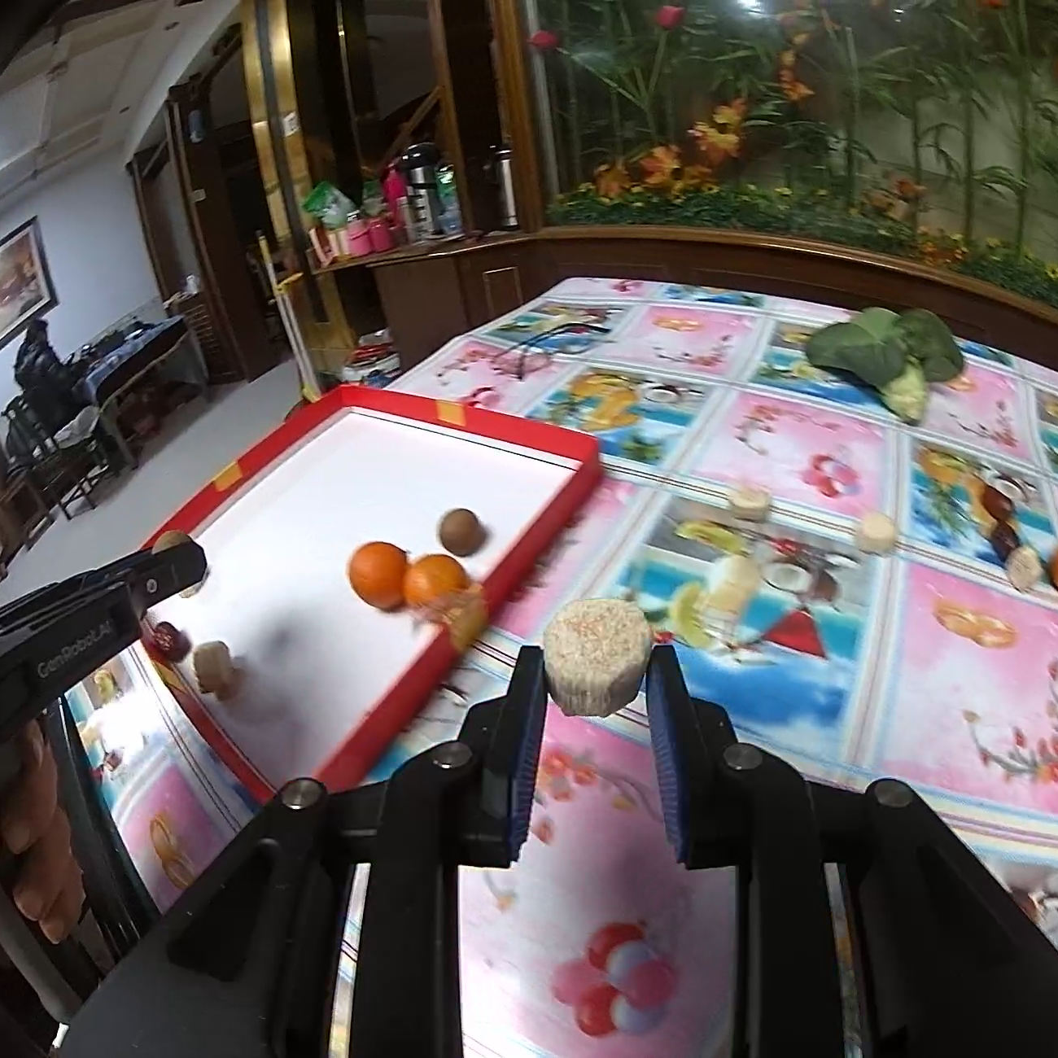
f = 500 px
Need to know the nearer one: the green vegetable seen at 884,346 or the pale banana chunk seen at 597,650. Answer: pale banana chunk
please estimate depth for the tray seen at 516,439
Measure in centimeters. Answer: 32.5
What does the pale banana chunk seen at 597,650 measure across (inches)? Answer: 0.9
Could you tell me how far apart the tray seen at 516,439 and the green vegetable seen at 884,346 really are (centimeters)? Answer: 29.8
